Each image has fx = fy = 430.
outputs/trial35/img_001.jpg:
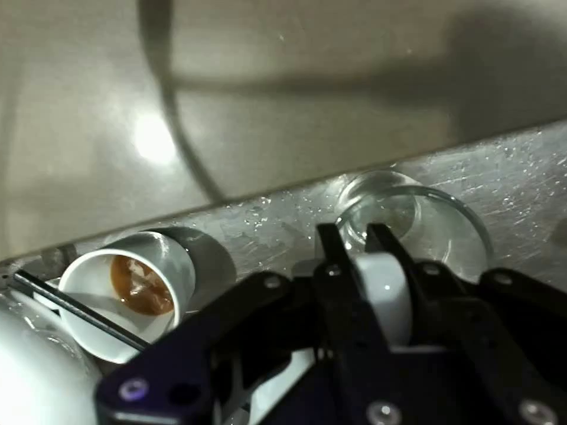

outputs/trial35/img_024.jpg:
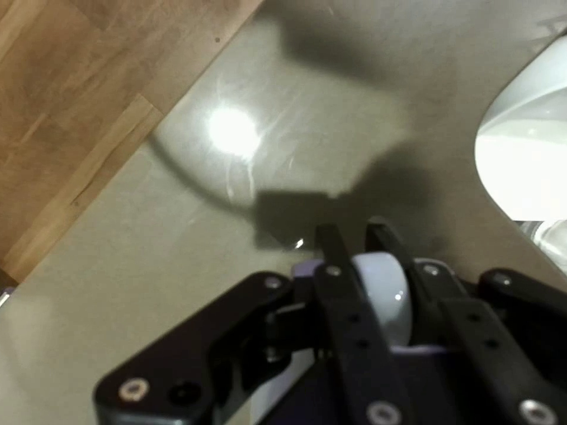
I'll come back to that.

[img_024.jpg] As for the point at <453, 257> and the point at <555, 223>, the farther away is the point at <555, 223>.
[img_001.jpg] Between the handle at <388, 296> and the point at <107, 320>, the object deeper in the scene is the point at <107, 320>.
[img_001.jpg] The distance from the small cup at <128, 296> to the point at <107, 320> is 5.9 centimetres.
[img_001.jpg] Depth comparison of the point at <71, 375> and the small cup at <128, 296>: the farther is the small cup at <128, 296>.
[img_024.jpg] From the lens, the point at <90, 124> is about 110.6 centimetres away.
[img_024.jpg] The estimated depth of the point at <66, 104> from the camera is 109.4 centimetres.
